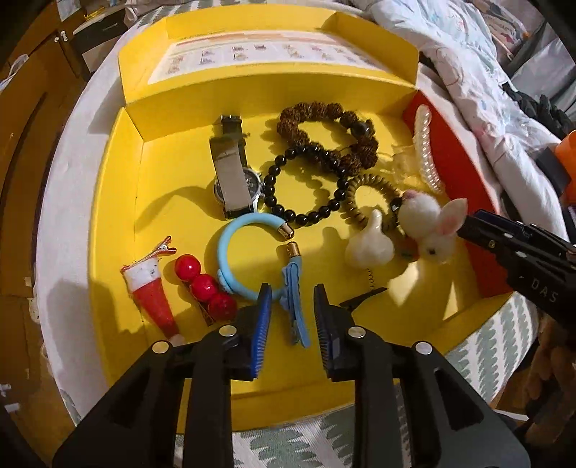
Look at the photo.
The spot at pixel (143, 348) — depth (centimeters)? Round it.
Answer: Around 12cm.
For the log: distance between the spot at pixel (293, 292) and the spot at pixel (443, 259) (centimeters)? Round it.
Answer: Roughly 11cm.
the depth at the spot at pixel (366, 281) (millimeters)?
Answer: The spot at pixel (366, 281) sits about 160mm away.
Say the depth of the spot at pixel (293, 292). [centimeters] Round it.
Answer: It's roughly 14cm from the lens.
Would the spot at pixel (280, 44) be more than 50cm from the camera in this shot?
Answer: no
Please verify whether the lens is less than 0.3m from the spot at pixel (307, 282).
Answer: yes
